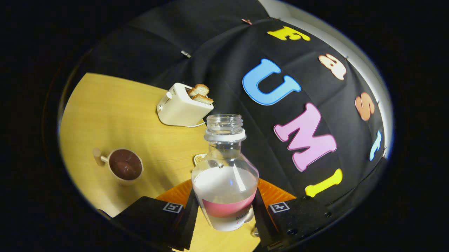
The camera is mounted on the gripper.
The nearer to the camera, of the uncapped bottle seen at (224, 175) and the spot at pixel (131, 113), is the uncapped bottle seen at (224, 175).
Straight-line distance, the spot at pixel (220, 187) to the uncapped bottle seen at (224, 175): 0.5 inches.
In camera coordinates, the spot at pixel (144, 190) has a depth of 8.1 inches.
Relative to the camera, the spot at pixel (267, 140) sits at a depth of 24.2 inches.
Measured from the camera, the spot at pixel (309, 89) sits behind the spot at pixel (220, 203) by 16.9 inches.
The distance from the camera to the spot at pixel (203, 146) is 21.7 inches.
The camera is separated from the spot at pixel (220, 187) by 3.3 inches.
